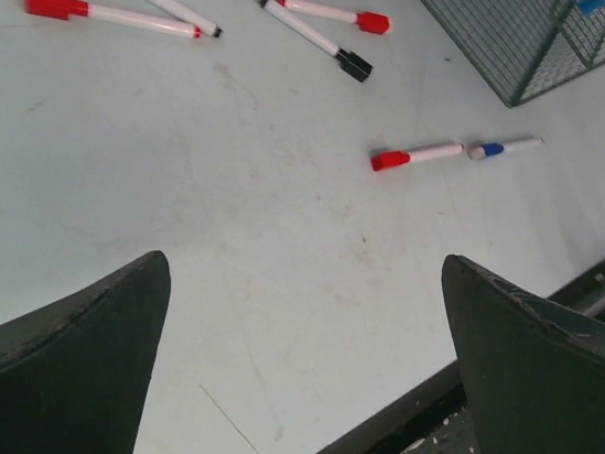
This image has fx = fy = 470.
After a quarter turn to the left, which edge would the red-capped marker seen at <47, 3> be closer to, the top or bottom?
bottom
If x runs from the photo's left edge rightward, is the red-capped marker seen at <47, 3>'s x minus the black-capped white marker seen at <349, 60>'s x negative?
yes
